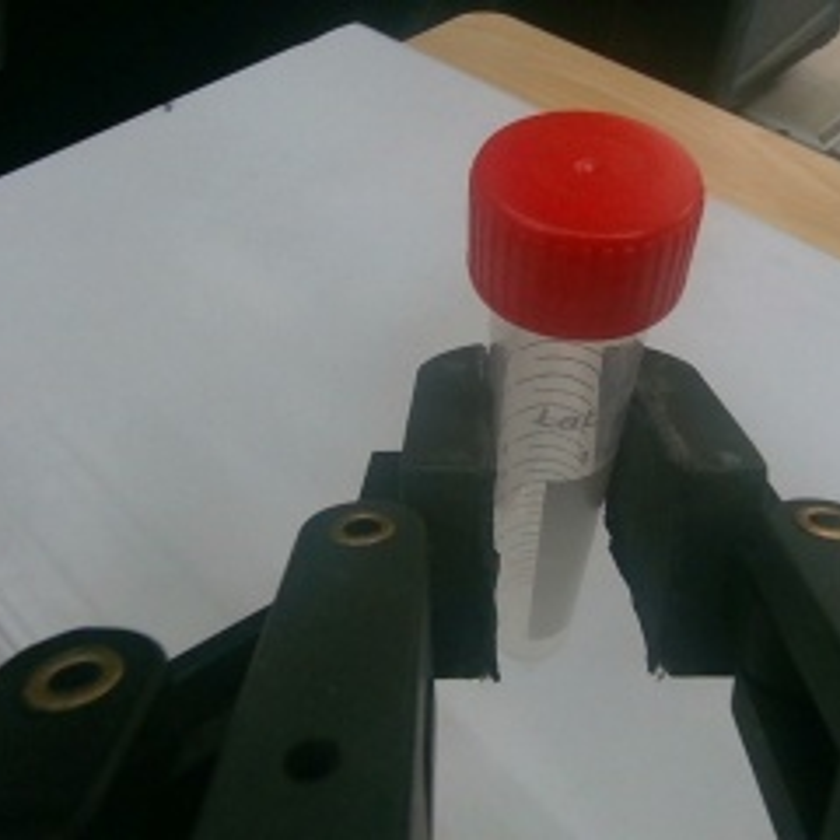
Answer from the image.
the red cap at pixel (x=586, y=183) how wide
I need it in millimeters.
17 millimeters.
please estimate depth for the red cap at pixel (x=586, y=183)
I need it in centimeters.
5.7 centimeters.
